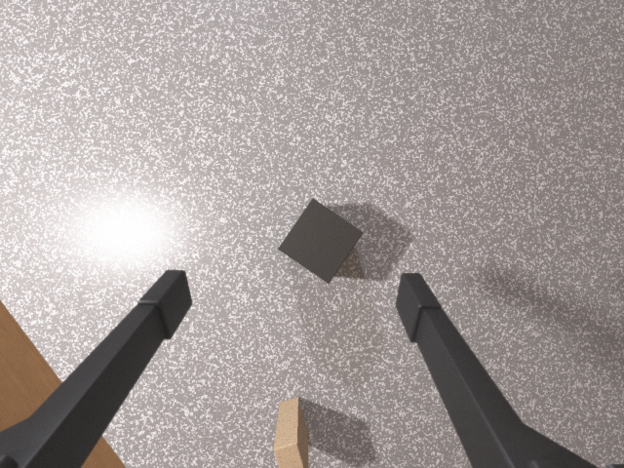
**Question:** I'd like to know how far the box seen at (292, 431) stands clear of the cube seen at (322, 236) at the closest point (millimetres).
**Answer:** 126

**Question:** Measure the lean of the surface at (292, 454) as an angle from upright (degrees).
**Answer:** 90

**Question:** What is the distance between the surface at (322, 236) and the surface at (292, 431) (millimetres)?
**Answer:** 166

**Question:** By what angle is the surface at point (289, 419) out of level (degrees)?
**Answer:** 90

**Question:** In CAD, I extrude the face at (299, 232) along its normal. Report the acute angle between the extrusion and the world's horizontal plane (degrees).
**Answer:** 90

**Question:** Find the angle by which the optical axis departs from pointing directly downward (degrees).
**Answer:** 2

